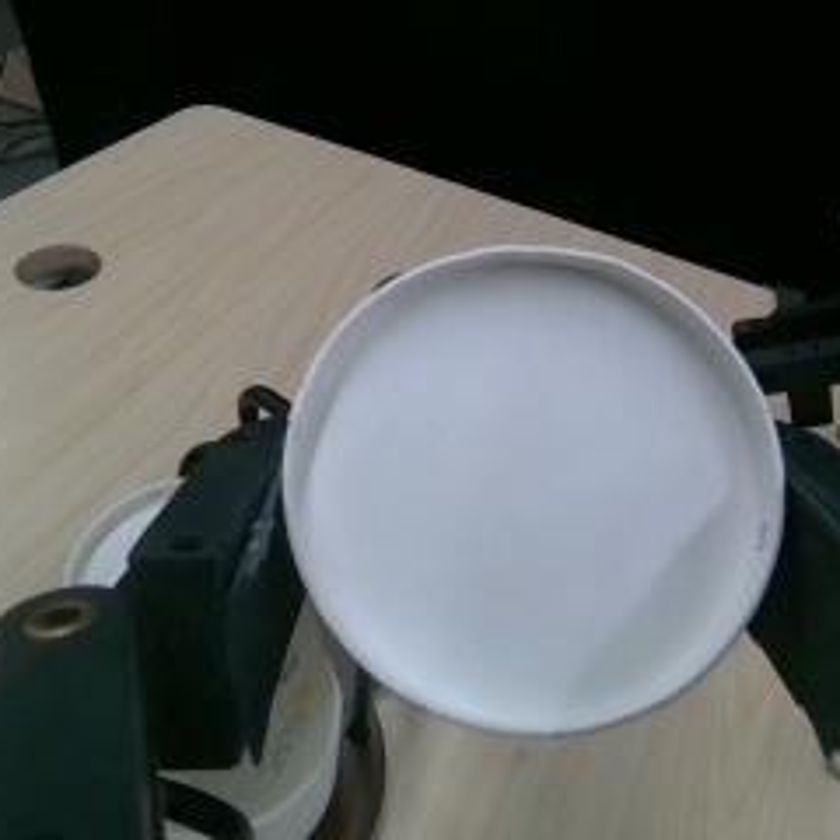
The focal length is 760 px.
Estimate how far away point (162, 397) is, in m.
0.396
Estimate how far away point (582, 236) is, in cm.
56.8
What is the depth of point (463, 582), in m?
0.081
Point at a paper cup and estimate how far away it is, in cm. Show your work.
Position in the image: (530, 467)
Endpoints: (285, 490), (782, 490)
Apparent size = 782 - 285 = 497 px
Real size: about 5.2 cm
Depth = focal length * real size / apparent size = 760 * 5.2 / 497 = 8.0 cm
